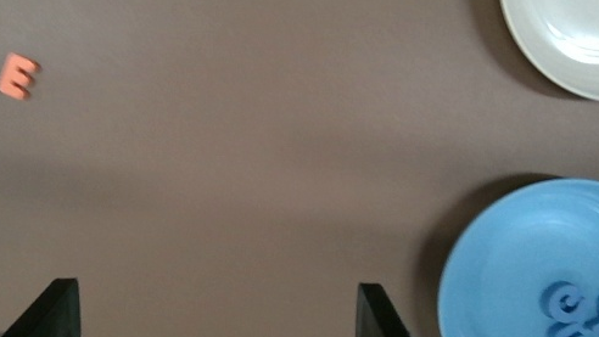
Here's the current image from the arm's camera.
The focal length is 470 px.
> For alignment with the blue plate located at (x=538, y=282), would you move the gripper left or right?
right
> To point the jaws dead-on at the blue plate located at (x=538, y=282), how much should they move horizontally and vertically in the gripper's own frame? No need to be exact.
249 mm to the right and 85 mm down
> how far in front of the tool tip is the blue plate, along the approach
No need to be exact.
215 mm
